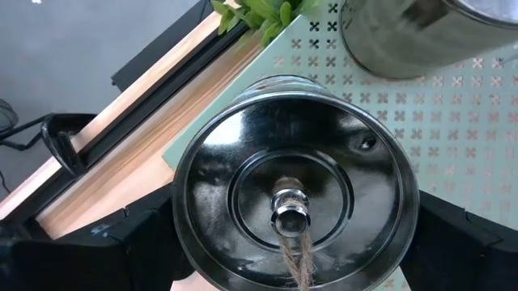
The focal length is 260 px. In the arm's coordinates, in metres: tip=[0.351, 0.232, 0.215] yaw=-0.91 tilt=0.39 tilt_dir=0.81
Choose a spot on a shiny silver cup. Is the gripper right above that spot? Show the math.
Shiny silver cup: pixel (292, 194)
Going straight down, the gripper lands at: (285, 194)
Offset right in the image ~ 0.001 m
Offset up in the image ~ 0.004 m
Image right, in the arm's axes = (cos(yaw), sin(yaw)) = (cos(-0.91), sin(-0.91)) = (0.614, -0.790)
Image up, in the arm's axes = (-sin(yaw), cos(yaw)) = (0.790, 0.614)
Move = offset right * image right + offset up * image up = 0.001 * (0.614, -0.790) + 0.004 * (0.790, 0.614) = (0.004, 0.002) m
Goal = tip + move = (0.351, 0.232) + (0.004, 0.002) = (0.355, 0.234) m
Distance to move = sqrt(0.004**2 + 0.002**2) = 0.004 m
Lined up (within 0.02 m)? 0.004 < 0.02, so yes
